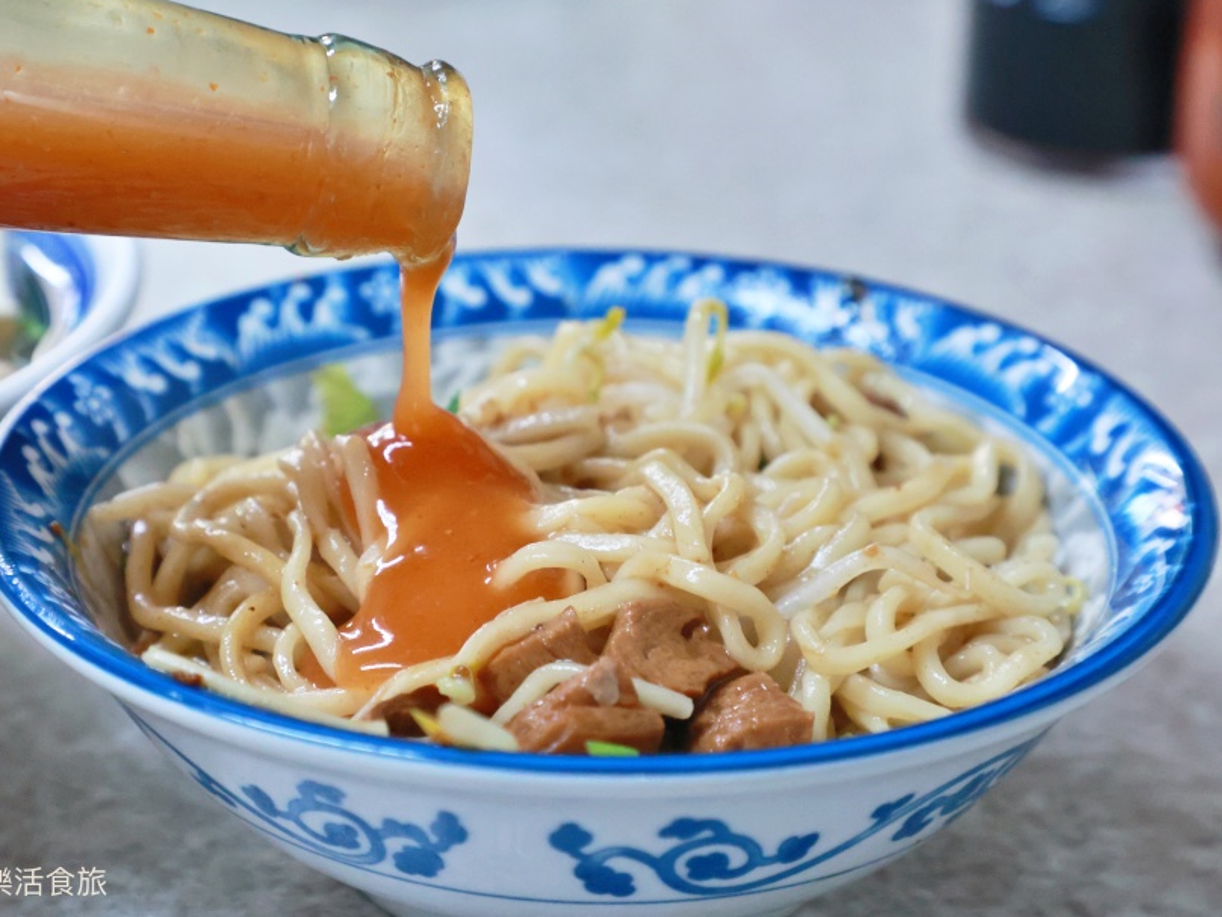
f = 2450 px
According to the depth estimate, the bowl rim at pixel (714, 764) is twenty-nine centimetres from the camera.
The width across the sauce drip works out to two centimetres.
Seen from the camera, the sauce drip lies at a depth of thirty-six centimetres.
